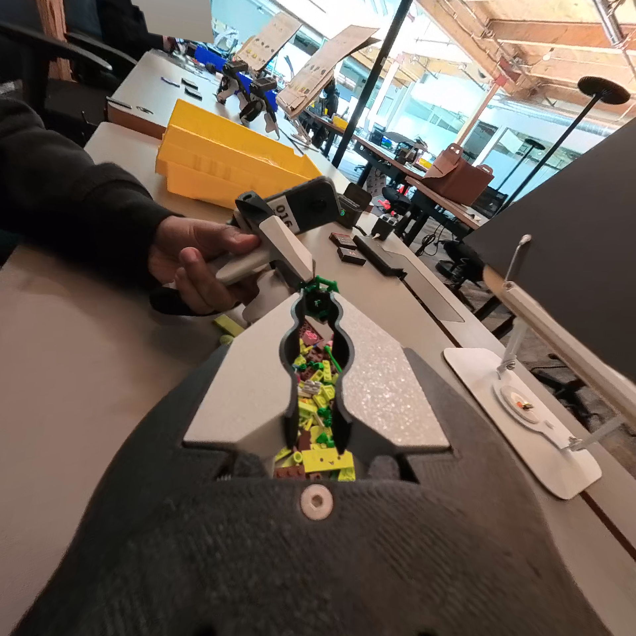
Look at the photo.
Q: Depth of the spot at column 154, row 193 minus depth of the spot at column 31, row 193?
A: By about 18.4 cm.
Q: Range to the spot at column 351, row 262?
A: It's roughly 55.5 cm from the lens.
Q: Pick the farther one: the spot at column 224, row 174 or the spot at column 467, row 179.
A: It's the spot at column 467, row 179.
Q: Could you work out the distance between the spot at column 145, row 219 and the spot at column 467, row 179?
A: Around 246.9 cm, point to point.
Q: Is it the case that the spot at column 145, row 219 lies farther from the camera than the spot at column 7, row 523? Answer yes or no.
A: Yes
